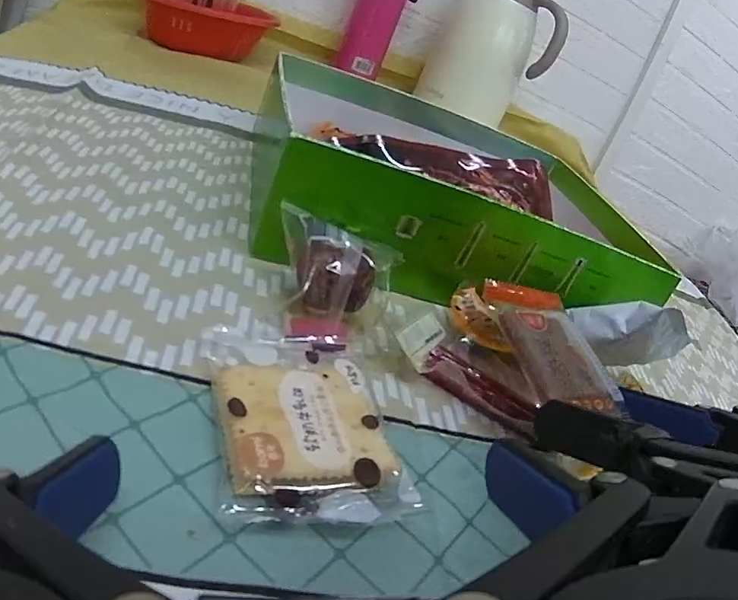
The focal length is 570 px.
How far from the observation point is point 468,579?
0.600 ft

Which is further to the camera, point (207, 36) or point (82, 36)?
point (207, 36)

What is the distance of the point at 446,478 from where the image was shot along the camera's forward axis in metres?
0.220

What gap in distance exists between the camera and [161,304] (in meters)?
0.234

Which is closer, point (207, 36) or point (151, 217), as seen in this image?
point (151, 217)

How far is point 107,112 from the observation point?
0.377 m

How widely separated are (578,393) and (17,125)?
36.7cm

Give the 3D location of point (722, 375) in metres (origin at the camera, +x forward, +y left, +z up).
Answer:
(0.453, -0.333, -0.069)

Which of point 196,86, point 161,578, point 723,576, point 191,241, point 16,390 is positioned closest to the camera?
point 723,576

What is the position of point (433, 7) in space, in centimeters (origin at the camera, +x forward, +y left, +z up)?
(76.7, -10.5, 43.5)

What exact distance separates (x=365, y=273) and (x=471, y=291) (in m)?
0.081

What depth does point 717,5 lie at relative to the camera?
78.9 cm

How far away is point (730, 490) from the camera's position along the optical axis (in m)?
0.084

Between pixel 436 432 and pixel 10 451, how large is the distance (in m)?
0.169

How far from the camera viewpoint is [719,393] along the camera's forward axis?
0.417 metres

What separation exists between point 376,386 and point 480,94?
1.971 feet

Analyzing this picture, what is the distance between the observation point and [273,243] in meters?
0.289

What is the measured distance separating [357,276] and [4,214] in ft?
0.582

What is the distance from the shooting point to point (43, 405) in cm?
16.7

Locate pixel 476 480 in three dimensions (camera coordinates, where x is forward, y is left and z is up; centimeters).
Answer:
(22.6, -4.6, -7.5)

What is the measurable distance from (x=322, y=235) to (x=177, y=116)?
23.9 centimetres

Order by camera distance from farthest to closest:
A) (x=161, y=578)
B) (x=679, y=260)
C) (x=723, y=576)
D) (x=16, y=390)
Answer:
(x=679, y=260)
(x=16, y=390)
(x=161, y=578)
(x=723, y=576)

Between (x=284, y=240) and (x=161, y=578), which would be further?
(x=284, y=240)
